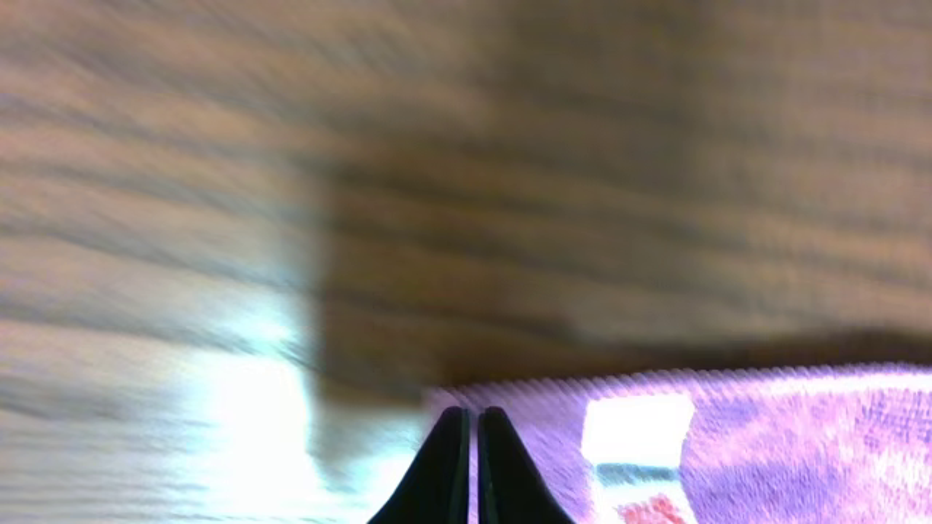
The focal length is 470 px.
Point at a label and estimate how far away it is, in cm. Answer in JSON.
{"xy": [635, 430], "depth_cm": 10.7}
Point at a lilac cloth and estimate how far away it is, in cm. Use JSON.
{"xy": [807, 449], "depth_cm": 11.1}
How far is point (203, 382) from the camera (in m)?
0.098
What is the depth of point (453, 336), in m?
0.102
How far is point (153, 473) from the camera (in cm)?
10.1
